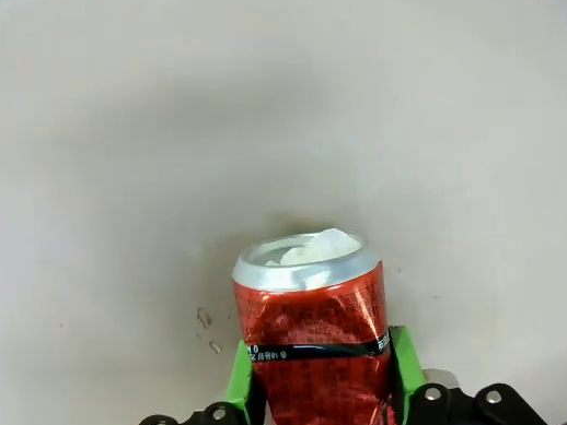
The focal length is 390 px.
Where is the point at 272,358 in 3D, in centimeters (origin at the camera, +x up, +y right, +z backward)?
(-4.7, -0.4, -12.0)

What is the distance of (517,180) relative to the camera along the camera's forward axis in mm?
162

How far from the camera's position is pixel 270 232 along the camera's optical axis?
159 mm

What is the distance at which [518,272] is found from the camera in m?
0.169

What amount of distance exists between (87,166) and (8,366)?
0.116m

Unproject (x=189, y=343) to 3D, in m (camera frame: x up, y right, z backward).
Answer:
(-0.057, -0.041, -0.163)

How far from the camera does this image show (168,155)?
5.96 inches

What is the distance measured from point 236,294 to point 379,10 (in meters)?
0.127

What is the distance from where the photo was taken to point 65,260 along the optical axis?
0.506 ft

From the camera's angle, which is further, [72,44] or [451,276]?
[451,276]

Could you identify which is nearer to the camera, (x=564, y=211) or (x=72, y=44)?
(x=72, y=44)

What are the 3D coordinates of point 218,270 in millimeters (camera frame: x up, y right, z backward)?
(-24, -27, -159)

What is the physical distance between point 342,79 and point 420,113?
36mm

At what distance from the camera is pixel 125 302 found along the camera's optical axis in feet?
0.520

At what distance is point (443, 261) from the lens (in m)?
0.165

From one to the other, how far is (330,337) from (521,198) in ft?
0.386

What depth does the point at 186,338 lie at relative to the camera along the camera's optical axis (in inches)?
6.40

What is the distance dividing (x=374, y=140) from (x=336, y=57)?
0.121 feet

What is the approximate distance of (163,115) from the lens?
0.149 m

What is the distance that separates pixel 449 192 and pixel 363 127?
4.7cm
